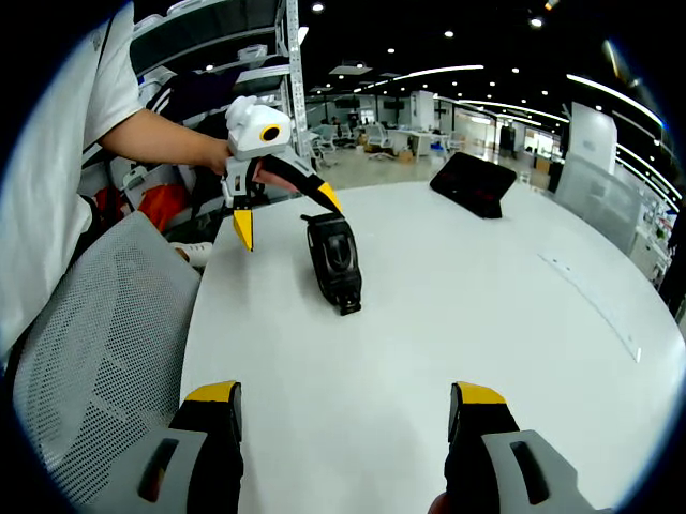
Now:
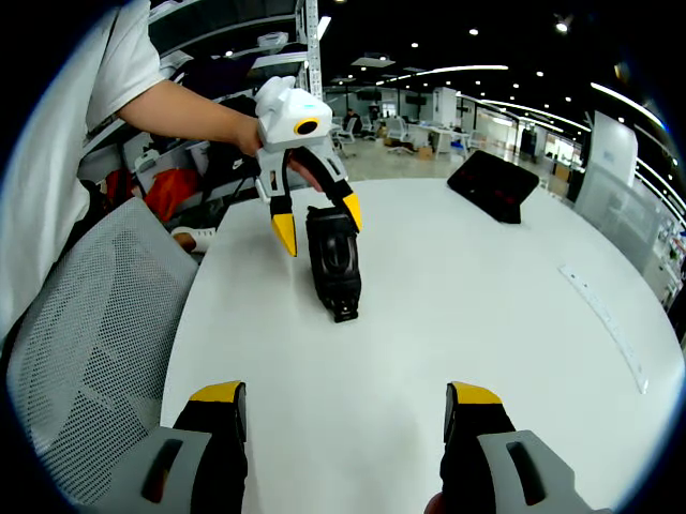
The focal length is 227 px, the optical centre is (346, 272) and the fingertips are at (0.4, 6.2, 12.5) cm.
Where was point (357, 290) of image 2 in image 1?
[358, 286]
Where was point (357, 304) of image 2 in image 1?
[359, 297]
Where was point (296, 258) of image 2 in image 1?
[297, 261]
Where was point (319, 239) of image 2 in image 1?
[322, 241]
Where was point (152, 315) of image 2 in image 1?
[161, 326]
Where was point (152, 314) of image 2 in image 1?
[161, 325]
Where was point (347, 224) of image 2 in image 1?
[345, 226]
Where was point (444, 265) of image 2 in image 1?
[433, 260]
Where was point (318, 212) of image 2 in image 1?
[316, 219]
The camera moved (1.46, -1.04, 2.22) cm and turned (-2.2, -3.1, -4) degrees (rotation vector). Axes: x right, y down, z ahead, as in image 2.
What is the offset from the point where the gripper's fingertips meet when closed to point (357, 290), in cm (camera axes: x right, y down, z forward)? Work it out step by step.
Same point in image 1: (358, 286)
Lens distortion: small
With the camera's turn undone = (358, 286) rotated by (2.2, 3.1, 4) degrees = (370, 279)
Disparity in x = 370 - 357 = 13 px
Pixels from centre = 370 - 346 = 24 px
Depth = (focal length * move right - pixels from centre * move ahead) / disparity = (227 * 1.46 - 24 * 2.22) / 13 = (331.42 - 53.28) / 13 = 278.14 / 13 = 21.4 cm
Right of the camera = (x - centre x) * depth / focal length = (357 - 346) * 21.4 / 227 = 1.0 cm
Down from the camera = (y - centre y) * depth / focal length = (290 - 272) * 21.4 / 227 = 1.7 cm
From the fingertips = (right, down, depth) - fingertips = (1.0, 1.7, 21.4) - (0.4, 6.2, 12.5) = (0.6, -4.5, 8.9) cm
Between the fingers? no
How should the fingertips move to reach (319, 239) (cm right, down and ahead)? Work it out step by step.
Same point in image 1: (322, 241)
Lens distortion: small
With the camera's turn undone = (322, 241) rotated by (2.2, 3.1, 4) degrees = (337, 231)
Disparity in x = 337 - 319 = 18 px
Pixels from centre = 337 - 346 = -9 px
Depth = (focal length * move right - pixels from centre * move ahead) / disparity = (227 * 1.46 - (-9) * 2.22) / 18 = (331.42 - (-19.98)) / 18 = 351.4 / 18 = 19.5 cm
Right of the camera = (x - centre x) * depth / focal length = (319 - 346) * 19.5 / 227 = -2.3 cm
Down from the camera = (y - centre y) * depth / focal length = (239 - 272) * 19.5 / 227 = -2.8 cm
From the fingertips = (right, down, depth) - fingertips = (-2.3, -2.8, 19.5) - (0.4, 6.2, 12.5) = (-2.7, -9.0, 7.0) cm
Between the fingers? no
